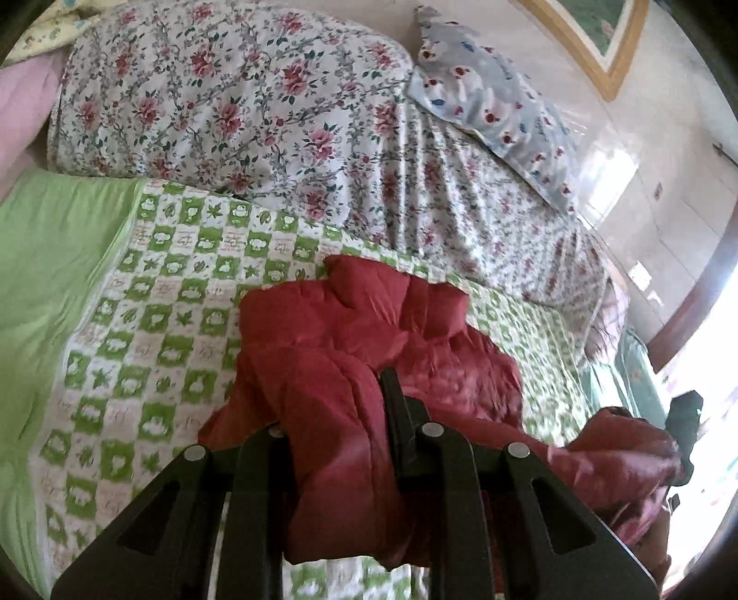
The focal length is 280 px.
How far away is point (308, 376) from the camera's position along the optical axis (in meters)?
0.103

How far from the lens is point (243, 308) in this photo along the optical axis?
33.1 cm

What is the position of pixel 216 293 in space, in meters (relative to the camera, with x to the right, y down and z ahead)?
(-0.199, -0.012, 0.373)

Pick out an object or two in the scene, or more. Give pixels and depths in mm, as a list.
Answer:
- green checked blanket (152, 295): 321 mm
- floral quilt (221, 102): 304 mm
- red padded jacket (350, 323): 343 mm

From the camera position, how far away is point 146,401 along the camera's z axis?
9.24 inches

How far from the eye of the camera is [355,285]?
42.3 centimetres

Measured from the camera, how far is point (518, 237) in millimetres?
632

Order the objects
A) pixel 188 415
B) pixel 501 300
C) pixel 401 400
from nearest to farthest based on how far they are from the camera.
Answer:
pixel 401 400
pixel 188 415
pixel 501 300

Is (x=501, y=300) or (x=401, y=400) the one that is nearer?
(x=401, y=400)

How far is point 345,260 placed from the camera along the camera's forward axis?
434mm

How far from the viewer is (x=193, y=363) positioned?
29.7cm

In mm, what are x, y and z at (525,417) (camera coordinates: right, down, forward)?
(336, 227, 456)

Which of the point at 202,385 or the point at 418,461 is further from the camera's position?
the point at 202,385

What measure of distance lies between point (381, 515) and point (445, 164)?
0.519 meters

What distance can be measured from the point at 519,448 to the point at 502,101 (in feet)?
1.873

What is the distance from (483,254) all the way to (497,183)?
0.565 feet

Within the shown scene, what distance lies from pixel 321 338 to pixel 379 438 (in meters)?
0.230

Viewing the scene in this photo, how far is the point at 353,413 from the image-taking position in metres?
0.088
